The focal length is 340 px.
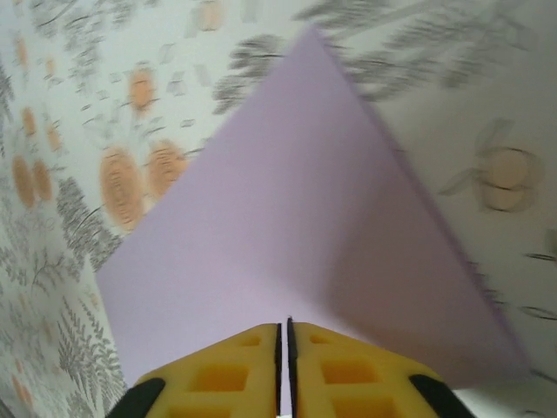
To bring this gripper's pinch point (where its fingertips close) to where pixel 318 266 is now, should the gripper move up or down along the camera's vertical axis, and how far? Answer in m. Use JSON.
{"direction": "up", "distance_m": 0.018}

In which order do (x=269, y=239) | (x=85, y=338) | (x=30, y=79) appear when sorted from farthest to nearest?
(x=85, y=338) > (x=30, y=79) > (x=269, y=239)

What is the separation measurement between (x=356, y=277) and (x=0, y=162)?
321 millimetres

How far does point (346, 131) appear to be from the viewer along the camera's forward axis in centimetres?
9.0

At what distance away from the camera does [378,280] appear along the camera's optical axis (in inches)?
3.67

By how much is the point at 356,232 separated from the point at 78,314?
232 millimetres

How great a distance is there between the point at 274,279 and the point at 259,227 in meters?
0.018

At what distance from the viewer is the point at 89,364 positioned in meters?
0.250

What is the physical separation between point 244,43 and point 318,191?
5.1 cm

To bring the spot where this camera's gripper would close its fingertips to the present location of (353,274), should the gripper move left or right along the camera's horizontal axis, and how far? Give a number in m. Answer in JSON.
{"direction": "right", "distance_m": 0.020}

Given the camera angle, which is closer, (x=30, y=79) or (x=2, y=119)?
(x=30, y=79)

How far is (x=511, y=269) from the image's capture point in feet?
0.240

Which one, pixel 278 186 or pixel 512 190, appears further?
pixel 278 186

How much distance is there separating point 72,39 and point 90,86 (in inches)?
1.01

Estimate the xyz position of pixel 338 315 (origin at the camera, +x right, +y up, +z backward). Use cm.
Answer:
(1.7, -3.2, -10.3)

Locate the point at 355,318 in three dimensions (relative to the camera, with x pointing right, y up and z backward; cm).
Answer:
(2.2, -3.2, -10.0)

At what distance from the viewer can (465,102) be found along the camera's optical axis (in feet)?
0.237

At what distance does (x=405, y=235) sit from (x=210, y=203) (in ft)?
0.240

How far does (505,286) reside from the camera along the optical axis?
0.074 meters

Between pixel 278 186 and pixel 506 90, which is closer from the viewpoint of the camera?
pixel 506 90

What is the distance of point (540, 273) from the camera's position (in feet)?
0.230

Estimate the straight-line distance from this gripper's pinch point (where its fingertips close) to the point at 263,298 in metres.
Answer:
0.029

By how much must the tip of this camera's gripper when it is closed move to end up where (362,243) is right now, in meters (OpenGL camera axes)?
(0.021, 0.026, 0.000)

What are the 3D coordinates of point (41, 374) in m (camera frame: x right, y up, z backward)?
(-0.243, -0.167, -0.340)

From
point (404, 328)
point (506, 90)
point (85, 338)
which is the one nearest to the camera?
point (506, 90)

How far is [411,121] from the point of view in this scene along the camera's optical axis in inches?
3.14

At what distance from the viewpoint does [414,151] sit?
3.17 inches
